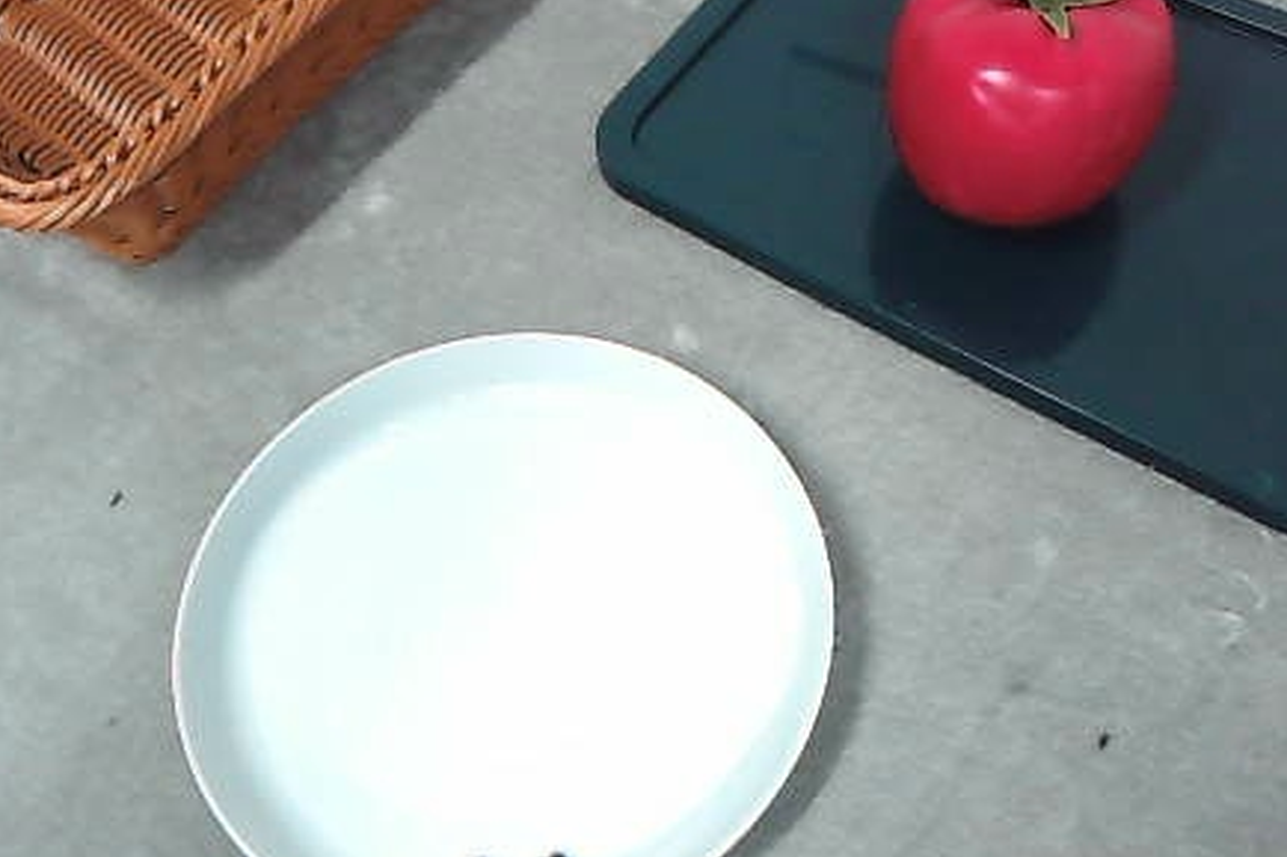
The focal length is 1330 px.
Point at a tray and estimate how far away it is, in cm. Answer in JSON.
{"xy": [1199, 286], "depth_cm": 39.2}
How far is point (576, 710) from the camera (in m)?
0.370
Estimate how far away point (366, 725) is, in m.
0.380
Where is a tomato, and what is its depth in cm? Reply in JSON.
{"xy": [1027, 75], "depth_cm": 35.6}
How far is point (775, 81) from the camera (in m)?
0.456
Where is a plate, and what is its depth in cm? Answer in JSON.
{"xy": [508, 633], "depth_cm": 38.4}
